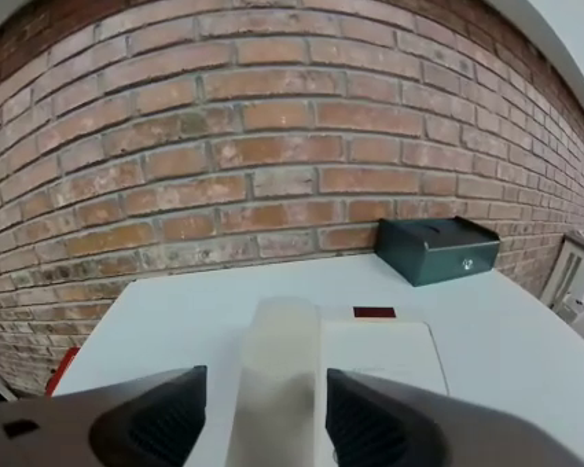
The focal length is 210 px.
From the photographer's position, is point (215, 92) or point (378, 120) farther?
point (378, 120)

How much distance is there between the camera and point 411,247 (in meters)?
0.347

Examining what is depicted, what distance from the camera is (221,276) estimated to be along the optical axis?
0.383 m

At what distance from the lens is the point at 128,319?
0.255m

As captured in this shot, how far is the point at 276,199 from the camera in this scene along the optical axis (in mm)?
387

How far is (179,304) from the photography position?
0.301 meters

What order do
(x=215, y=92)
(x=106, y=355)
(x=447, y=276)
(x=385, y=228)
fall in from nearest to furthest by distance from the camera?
(x=106, y=355) < (x=215, y=92) < (x=447, y=276) < (x=385, y=228)

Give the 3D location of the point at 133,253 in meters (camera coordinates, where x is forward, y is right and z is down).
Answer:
(0.354, -0.324, 0.032)

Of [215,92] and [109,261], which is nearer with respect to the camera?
[215,92]

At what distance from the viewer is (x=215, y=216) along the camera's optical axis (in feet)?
1.218

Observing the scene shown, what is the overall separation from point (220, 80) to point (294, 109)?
13.2 centimetres

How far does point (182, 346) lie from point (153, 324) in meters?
0.075

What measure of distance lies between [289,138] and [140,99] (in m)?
0.267

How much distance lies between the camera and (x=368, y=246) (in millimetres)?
461

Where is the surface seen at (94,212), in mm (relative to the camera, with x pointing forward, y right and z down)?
(309, -388, -59)

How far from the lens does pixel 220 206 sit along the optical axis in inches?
14.50

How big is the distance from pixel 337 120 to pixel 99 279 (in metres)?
0.602

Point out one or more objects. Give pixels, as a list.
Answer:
- white telephone handset (274, 425)
- white table (504, 331)
